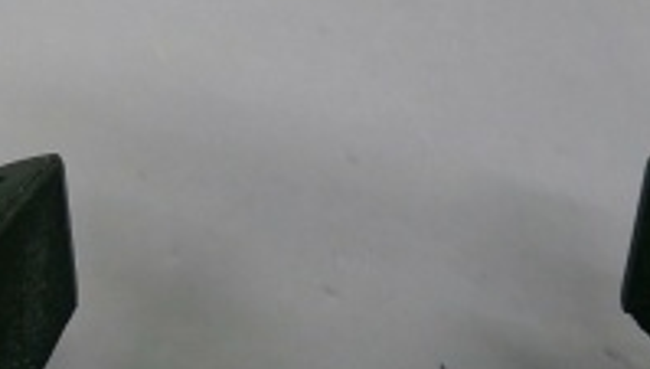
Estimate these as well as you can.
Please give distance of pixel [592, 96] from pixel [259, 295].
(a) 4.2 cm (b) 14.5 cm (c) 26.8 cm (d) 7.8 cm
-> d
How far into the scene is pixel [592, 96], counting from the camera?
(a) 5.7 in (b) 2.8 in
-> a
